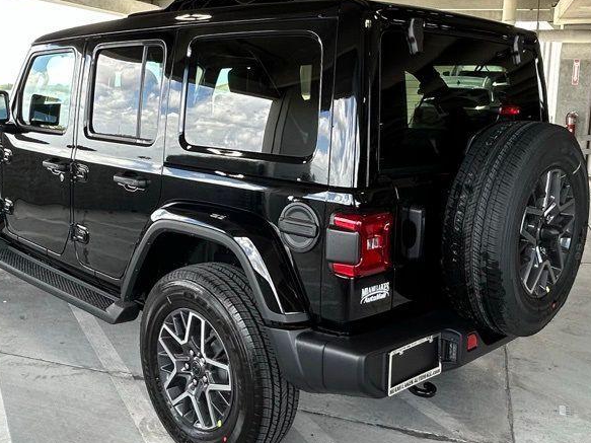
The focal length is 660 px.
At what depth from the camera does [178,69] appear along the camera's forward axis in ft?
9.95

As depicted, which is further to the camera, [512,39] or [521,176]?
[512,39]

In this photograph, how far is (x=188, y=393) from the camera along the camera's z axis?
2.90 m

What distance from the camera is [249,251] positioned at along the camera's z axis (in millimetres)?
2557

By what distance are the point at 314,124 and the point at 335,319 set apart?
0.74 metres

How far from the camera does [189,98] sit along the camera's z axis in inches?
118

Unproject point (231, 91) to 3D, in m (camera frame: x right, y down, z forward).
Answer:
(-0.28, -0.56, 2.81)

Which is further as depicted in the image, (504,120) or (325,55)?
(504,120)

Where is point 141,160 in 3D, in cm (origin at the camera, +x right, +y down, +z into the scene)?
(-75, -30, 316)

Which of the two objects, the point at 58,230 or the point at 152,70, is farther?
the point at 58,230

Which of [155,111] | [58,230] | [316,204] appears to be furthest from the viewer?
[58,230]

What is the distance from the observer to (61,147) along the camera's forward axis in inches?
146

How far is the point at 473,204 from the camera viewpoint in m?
2.54

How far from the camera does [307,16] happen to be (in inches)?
100

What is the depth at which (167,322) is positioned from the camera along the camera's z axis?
115 inches

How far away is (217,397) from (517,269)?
1.35 m

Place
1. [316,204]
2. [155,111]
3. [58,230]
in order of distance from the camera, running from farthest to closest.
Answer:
[58,230]
[155,111]
[316,204]

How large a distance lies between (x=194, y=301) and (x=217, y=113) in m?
0.82

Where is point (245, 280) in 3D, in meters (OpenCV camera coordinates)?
(-0.21, 0.24, 2.73)

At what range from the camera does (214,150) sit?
2.85m

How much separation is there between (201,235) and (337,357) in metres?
0.76

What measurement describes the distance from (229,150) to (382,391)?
1153mm

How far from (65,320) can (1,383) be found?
99cm
